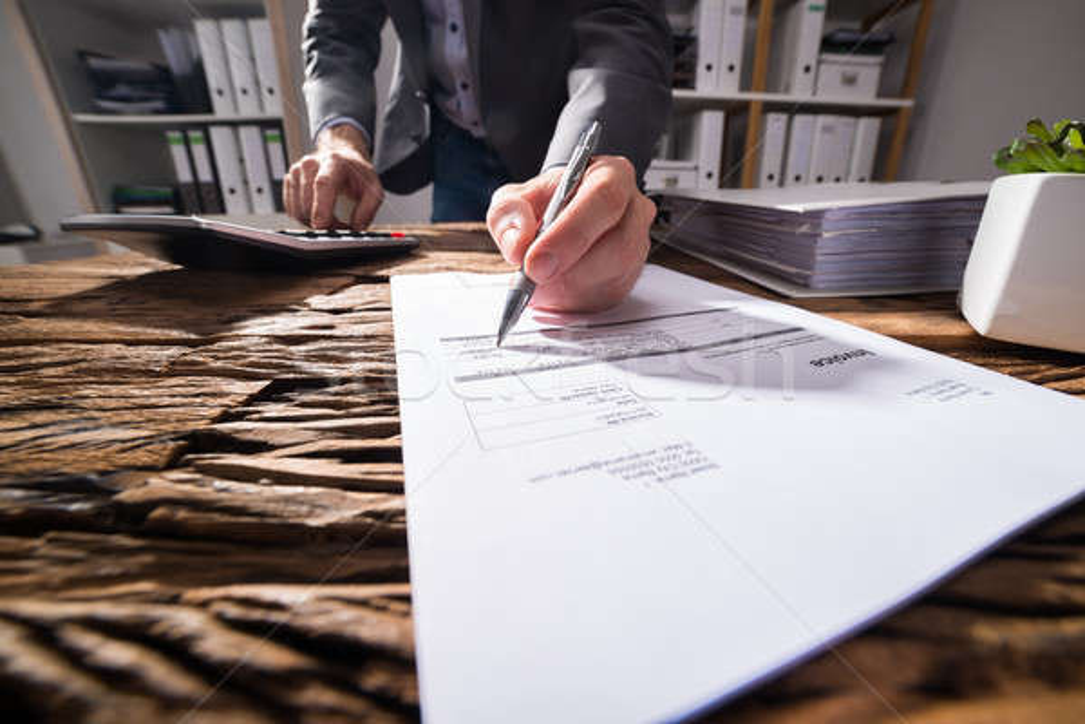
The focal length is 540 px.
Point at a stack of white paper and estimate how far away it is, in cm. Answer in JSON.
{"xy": [832, 236], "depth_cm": 51.8}
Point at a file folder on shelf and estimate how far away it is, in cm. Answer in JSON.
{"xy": [241, 66], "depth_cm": 153.8}
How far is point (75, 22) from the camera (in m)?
1.550
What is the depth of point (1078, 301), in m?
0.392
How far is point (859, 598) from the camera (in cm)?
26.8
